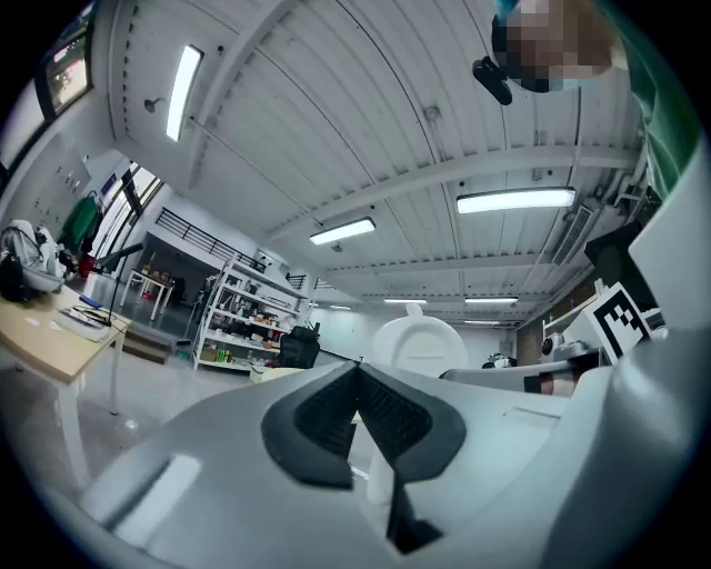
The image puts point x=303, y=200 at a depth of 7.6 feet.
The estimated depth of point x=482, y=160 from the camera is 3.6 feet.
Point x=236, y=353 lies at roughly 9.5 feet from the camera.
